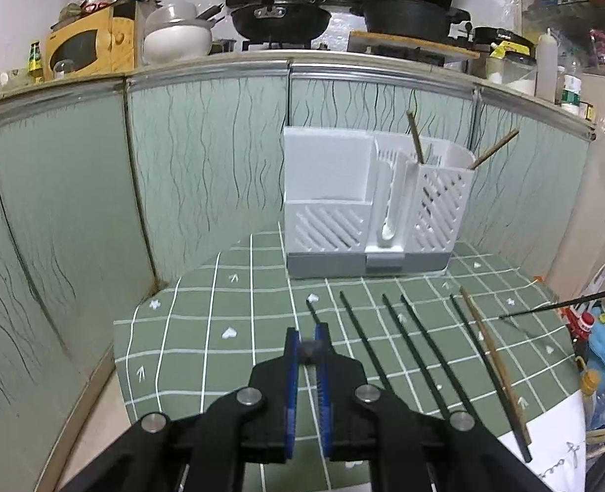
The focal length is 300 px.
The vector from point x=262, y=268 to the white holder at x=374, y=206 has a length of 17 cm.
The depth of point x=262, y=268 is 42 cm.
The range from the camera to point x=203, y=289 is 36 cm.
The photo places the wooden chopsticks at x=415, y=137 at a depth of 30 cm.
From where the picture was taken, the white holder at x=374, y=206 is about 36 cm away.
